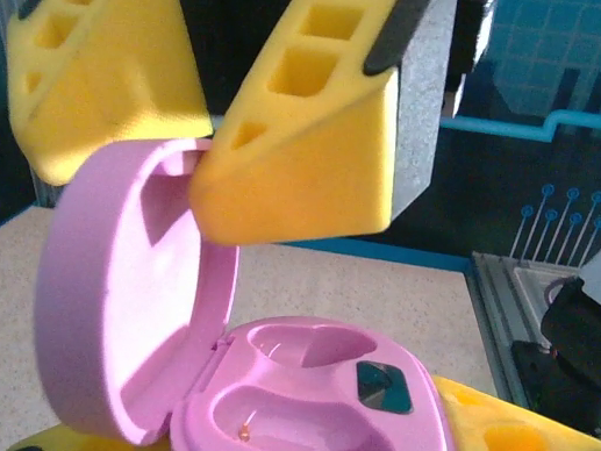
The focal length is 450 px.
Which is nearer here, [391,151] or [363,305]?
[391,151]

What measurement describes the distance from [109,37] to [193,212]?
52 millimetres

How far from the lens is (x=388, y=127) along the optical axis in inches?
2.91

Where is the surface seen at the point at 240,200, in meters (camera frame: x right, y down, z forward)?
(-0.010, -0.004, 0.074)

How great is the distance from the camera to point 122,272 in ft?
0.20

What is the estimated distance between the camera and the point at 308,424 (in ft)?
0.21

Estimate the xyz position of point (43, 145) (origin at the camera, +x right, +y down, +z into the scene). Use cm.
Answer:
(-5.1, -1.6, 9.1)

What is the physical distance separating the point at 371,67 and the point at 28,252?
0.69m

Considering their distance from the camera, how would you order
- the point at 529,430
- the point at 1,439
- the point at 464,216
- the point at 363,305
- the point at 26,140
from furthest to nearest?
the point at 464,216, the point at 363,305, the point at 1,439, the point at 26,140, the point at 529,430

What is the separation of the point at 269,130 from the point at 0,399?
48.0 centimetres

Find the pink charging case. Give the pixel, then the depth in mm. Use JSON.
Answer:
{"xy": [320, 431], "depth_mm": 63}

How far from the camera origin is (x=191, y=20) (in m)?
0.12

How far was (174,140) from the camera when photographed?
6.6cm

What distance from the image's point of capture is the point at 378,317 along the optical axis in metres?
0.57

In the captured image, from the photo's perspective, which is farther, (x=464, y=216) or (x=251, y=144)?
(x=464, y=216)

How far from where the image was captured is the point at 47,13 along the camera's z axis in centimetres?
10.1

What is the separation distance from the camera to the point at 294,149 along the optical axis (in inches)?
2.81

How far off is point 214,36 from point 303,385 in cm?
10.3
